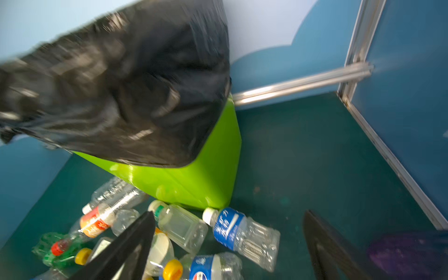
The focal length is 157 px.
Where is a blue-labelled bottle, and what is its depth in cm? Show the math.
Pixel: (239, 232)
Edges: (203, 211), (277, 253)
Span in pixels = sqrt((277 - 203)^2 + (253 - 211)^2) = 85 px
Real span: about 16.2 cm
Depth = focal length * real span / span in pixels = 157 * 16.2 / 85 = 29.9 cm
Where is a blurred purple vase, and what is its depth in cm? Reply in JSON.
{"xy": [407, 252], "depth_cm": 18.8}
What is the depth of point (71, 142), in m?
0.185
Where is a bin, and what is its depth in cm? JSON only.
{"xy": [193, 174], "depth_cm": 24.9}
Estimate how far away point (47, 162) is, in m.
0.658
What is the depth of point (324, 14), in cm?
39.5
